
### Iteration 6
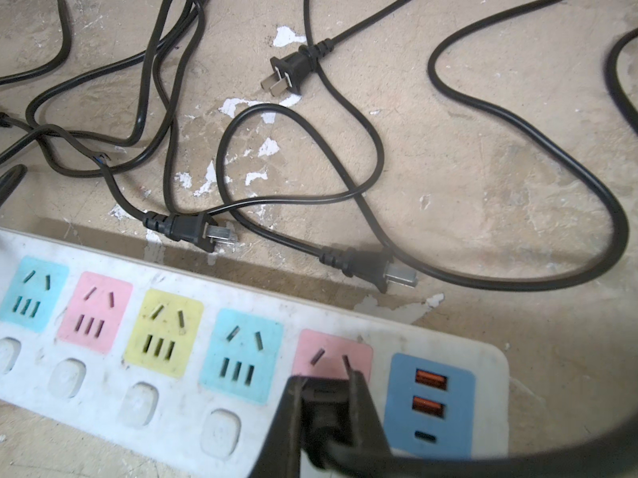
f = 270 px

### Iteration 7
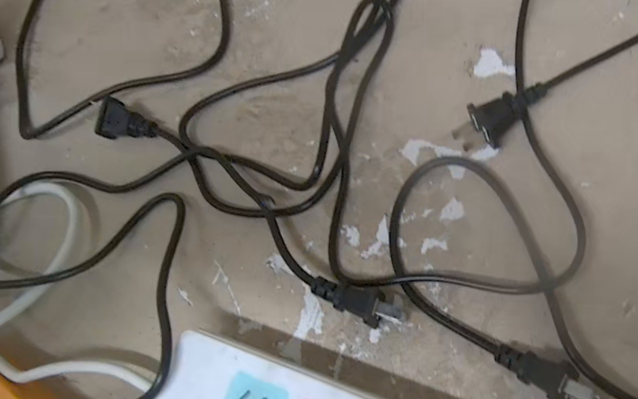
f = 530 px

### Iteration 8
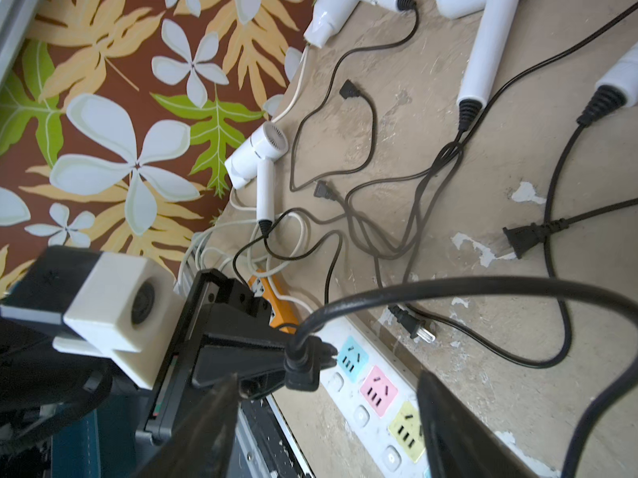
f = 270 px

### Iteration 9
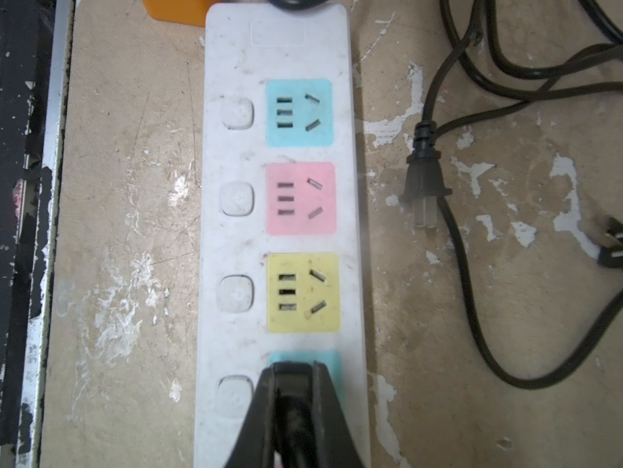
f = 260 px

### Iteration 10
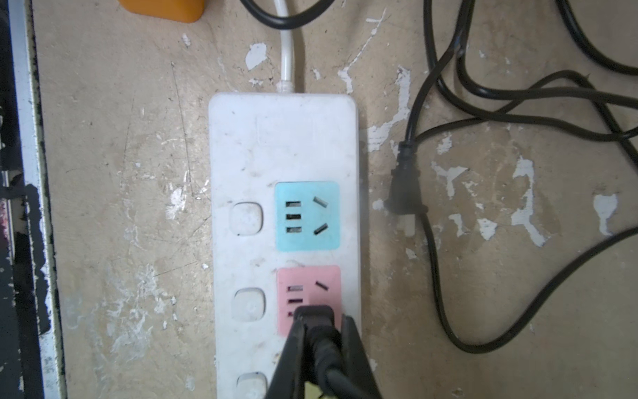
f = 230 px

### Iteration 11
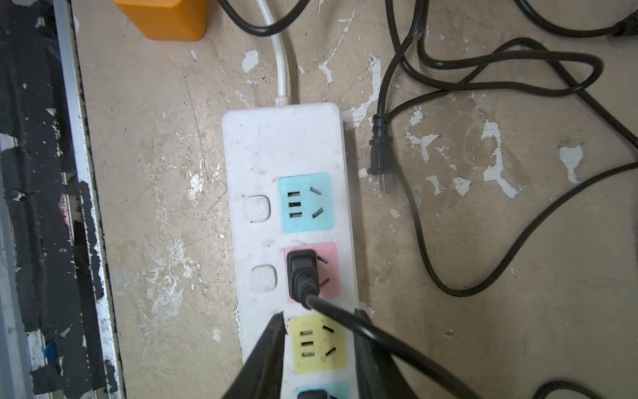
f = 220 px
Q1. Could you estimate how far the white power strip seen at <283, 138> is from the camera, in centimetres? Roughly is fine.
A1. 14 cm

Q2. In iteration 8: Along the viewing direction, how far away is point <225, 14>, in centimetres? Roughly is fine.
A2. 57 cm

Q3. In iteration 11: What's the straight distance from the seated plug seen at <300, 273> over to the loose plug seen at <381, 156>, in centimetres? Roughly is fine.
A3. 9 cm

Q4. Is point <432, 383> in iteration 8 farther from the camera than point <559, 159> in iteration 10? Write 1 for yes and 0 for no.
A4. 0

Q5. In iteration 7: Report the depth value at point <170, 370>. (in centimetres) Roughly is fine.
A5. 31 cm

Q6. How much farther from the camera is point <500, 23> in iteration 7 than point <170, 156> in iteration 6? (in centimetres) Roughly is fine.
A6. 15 cm

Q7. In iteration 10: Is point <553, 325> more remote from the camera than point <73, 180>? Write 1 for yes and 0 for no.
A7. 1

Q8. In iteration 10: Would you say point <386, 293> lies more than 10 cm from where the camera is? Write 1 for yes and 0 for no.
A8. 1

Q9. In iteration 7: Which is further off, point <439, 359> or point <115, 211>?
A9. point <115, 211>

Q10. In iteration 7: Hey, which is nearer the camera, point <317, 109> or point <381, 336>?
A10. point <381, 336>

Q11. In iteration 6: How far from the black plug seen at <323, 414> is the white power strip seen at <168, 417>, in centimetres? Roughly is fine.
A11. 8 cm

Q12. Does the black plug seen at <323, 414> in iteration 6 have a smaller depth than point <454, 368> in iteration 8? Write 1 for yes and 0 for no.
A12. 1

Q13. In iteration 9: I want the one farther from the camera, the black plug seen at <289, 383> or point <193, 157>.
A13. point <193, 157>

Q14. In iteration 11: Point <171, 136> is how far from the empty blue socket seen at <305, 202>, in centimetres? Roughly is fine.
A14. 12 cm

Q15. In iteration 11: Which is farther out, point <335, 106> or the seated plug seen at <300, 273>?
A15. point <335, 106>

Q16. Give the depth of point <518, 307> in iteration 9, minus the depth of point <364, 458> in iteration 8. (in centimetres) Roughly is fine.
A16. -13 cm

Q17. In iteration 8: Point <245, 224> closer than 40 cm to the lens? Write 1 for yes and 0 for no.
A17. 0

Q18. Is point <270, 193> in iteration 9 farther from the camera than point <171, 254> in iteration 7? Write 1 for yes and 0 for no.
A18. 0

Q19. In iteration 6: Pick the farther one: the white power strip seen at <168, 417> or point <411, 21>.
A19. point <411, 21>

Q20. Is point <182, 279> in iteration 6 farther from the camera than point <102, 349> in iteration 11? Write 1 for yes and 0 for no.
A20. 0

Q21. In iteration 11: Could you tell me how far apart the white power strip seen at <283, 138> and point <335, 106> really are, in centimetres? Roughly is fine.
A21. 4 cm

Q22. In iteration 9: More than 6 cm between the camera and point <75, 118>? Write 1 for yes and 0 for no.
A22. 1

